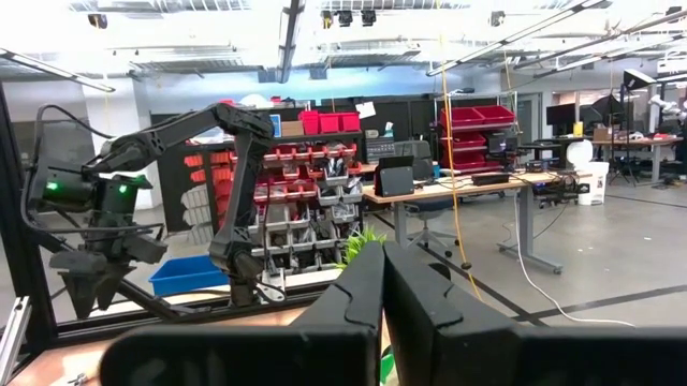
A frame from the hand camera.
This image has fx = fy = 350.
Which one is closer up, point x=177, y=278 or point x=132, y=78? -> Point x=177, y=278.
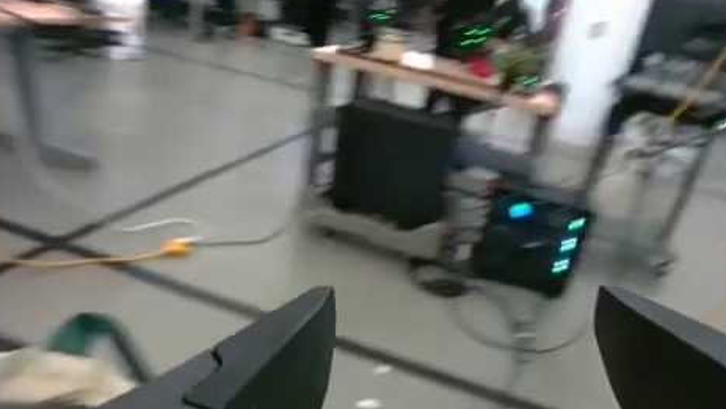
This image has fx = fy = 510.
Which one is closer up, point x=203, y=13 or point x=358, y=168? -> Point x=358, y=168.
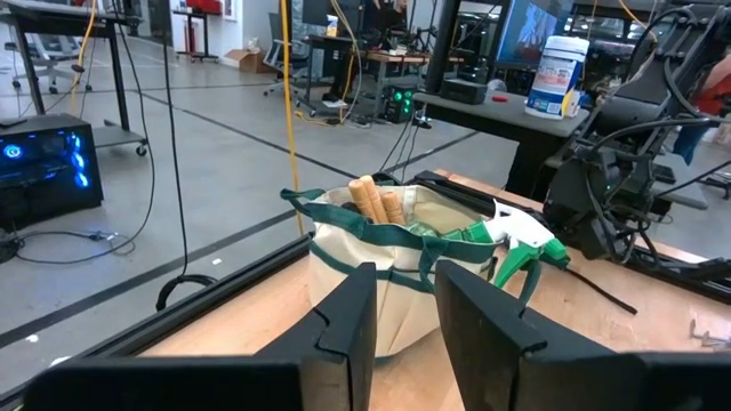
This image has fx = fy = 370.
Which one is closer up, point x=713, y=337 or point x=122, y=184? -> Point x=713, y=337.
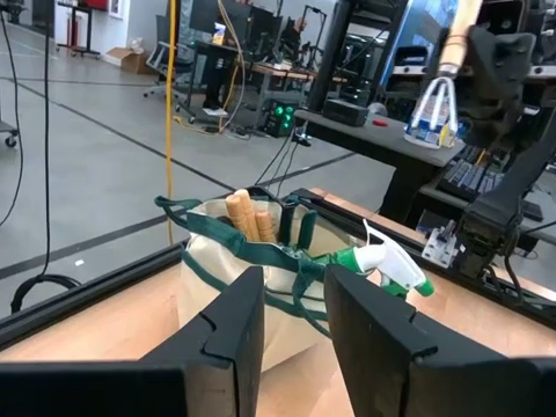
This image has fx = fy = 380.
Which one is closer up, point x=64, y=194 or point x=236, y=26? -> Point x=64, y=194.
